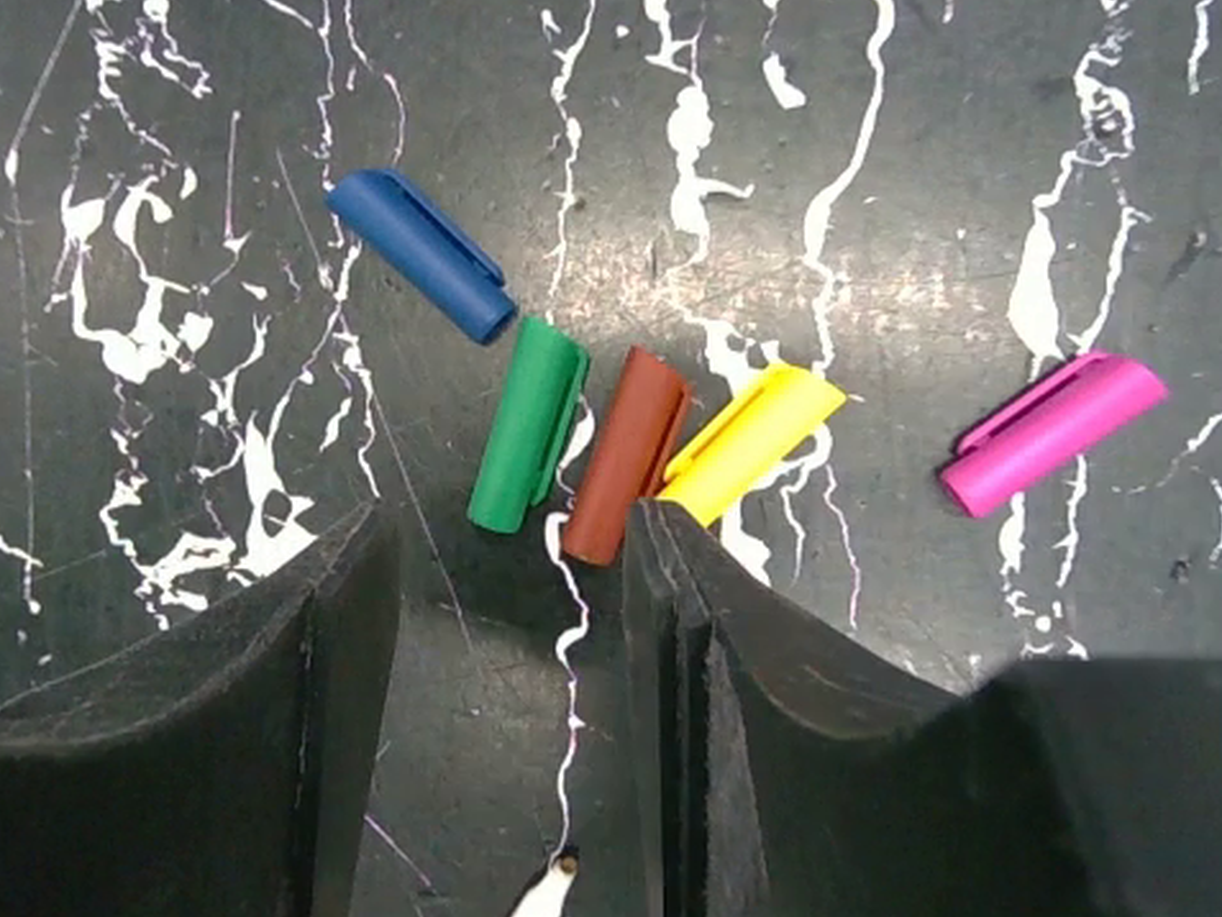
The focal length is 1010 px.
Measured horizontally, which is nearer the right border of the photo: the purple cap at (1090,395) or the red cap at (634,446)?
the purple cap
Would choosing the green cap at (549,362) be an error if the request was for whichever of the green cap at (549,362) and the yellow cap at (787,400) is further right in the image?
yes
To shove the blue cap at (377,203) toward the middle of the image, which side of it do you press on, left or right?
left
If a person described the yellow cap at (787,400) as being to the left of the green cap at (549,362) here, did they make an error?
yes
